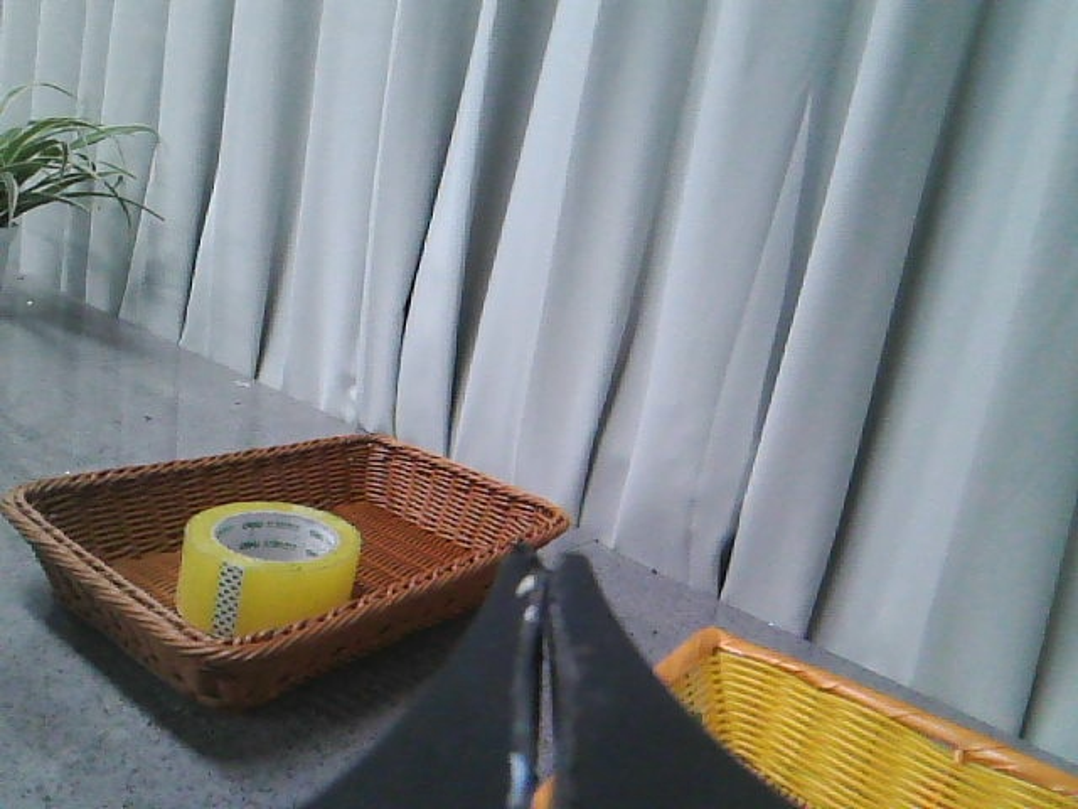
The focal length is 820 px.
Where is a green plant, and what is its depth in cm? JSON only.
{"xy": [51, 164], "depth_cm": 114.7}
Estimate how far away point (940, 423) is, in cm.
62.7
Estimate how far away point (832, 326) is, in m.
0.648
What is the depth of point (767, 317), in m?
0.684
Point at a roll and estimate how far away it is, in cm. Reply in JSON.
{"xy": [263, 565], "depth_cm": 48.3}
